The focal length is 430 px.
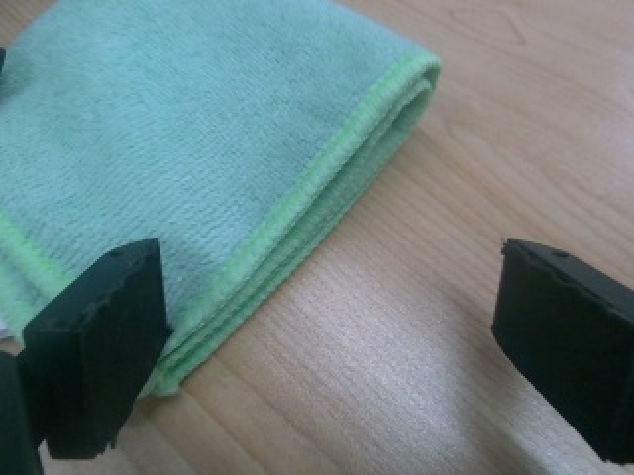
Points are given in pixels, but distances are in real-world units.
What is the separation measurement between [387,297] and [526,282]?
0.131ft

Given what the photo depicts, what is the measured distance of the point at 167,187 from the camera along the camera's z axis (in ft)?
0.320

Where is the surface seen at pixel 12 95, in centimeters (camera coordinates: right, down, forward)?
(-8.7, -4.0, 11.7)

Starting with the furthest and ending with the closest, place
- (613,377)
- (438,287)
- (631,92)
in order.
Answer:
1. (631,92)
2. (438,287)
3. (613,377)

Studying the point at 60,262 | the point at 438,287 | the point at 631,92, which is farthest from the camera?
the point at 631,92

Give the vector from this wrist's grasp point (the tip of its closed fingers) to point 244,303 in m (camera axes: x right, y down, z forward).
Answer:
(-0.021, 0.011, -0.002)

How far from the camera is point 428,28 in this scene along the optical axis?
166 millimetres

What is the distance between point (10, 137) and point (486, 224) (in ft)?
0.433

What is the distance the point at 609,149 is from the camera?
13.7 cm

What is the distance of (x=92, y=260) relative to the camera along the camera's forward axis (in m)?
0.091

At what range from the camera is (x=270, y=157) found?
0.323 ft

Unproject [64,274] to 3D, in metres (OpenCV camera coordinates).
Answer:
(-0.054, 0.008, 0.089)

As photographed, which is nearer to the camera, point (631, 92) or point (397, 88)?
point (397, 88)

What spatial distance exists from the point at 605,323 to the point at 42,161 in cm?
12.1

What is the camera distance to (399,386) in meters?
0.105

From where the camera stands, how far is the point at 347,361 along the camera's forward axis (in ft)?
0.353

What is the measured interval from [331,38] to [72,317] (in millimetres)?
83

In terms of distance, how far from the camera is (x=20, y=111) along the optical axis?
0.113 m

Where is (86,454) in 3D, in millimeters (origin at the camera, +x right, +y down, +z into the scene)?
(-34, 32, 61)

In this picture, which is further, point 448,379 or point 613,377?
point 448,379

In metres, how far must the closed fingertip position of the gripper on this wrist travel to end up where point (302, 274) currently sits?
0.010

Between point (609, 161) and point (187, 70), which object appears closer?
point (187, 70)

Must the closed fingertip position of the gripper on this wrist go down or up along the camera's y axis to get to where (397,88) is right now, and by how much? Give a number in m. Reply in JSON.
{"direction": "up", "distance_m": 0.040}

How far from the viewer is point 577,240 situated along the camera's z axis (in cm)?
12.2

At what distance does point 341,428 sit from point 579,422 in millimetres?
49

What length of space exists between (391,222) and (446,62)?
0.232 feet

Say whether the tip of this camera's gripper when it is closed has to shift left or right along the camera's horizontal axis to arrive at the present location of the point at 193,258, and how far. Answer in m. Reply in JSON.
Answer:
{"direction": "left", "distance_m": 0.029}
